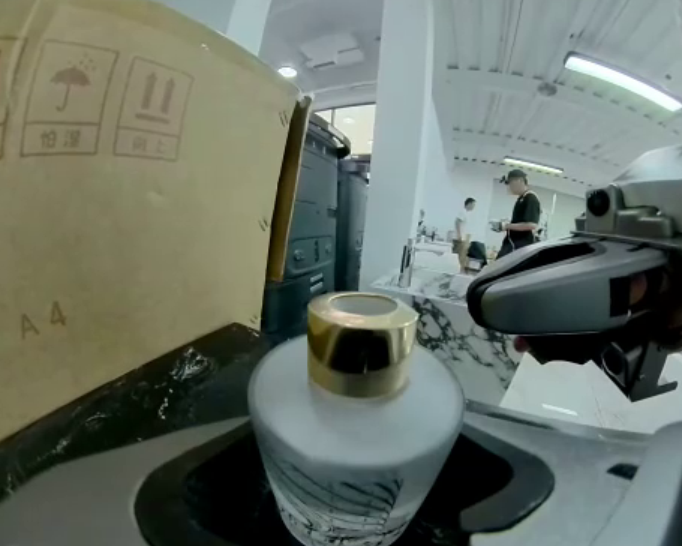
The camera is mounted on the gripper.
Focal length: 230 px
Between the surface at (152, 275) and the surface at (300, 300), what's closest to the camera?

the surface at (152, 275)

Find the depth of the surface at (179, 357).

18.0 cm

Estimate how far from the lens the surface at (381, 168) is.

111.1 cm

